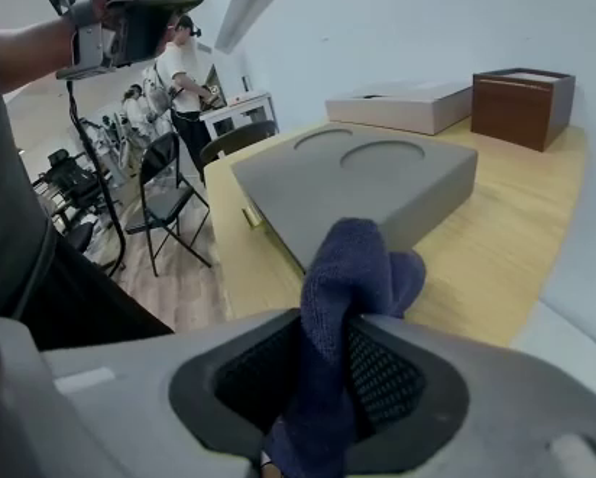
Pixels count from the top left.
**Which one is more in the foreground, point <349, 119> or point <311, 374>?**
point <311, 374>

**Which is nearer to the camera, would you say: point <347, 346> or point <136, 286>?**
point <347, 346>

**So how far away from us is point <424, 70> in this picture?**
41.4 cm

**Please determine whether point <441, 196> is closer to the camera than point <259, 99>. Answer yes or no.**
yes

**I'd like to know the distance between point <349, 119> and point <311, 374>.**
51.1 cm

